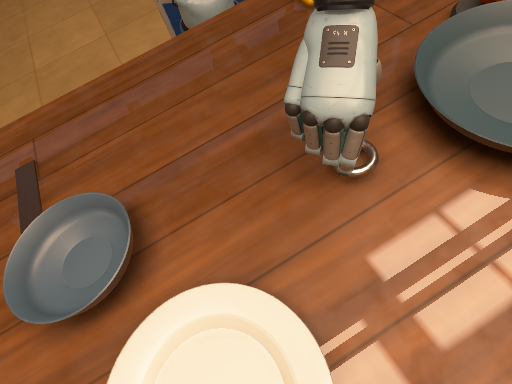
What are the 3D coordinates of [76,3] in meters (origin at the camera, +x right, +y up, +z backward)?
(-1.635, 1.717, -2.903)

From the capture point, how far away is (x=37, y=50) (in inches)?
101.73

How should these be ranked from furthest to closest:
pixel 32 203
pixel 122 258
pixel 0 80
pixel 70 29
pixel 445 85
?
pixel 70 29 → pixel 0 80 → pixel 32 203 → pixel 445 85 → pixel 122 258

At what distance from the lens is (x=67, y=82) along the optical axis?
2235mm

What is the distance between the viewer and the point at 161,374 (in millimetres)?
375

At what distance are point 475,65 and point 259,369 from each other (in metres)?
0.55

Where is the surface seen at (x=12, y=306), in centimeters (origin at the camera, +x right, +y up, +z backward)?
(-31.7, -14.9, -41.5)

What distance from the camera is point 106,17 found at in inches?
103.54

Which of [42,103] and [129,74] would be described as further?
[42,103]

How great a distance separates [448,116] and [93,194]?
1.692ft

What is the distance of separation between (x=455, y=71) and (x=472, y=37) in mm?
78

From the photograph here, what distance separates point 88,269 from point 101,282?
3.8 cm

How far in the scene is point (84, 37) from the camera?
253.0cm

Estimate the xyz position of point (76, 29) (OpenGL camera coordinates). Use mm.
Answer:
(-1482, 1342, -2632)

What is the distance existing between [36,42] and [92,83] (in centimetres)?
261.2

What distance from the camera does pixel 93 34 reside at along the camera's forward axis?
252.4cm

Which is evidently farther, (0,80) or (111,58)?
(0,80)

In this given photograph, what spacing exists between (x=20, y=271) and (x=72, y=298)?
0.09 metres

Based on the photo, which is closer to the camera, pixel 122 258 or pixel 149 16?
pixel 122 258

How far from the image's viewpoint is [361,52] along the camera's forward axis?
0.998ft

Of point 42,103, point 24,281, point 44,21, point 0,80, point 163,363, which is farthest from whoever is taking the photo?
point 44,21

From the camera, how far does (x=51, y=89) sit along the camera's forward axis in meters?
2.23

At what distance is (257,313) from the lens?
37.6cm
